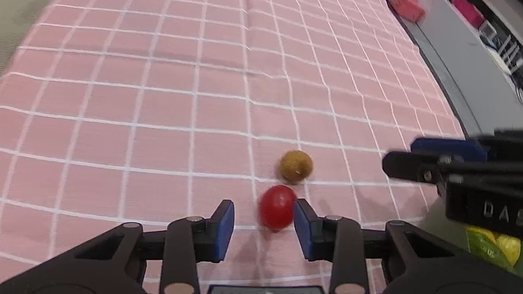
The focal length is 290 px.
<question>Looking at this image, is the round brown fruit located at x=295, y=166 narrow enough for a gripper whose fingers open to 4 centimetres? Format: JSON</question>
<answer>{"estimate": true}</answer>
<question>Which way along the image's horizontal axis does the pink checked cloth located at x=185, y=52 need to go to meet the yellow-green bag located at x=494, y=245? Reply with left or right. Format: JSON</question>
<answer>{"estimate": "right"}</answer>
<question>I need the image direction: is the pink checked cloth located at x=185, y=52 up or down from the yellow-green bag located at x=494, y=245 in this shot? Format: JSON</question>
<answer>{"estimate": "up"}</answer>
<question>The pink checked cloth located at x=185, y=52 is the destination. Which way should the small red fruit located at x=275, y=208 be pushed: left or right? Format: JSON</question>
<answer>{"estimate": "left"}</answer>
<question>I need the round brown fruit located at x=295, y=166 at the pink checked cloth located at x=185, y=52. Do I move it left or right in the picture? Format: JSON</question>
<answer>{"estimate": "left"}</answer>
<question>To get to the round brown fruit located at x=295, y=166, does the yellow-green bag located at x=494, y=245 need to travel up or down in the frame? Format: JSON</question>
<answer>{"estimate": "up"}</answer>
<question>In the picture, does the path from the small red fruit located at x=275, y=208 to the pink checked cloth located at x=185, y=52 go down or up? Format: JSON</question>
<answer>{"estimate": "up"}</answer>
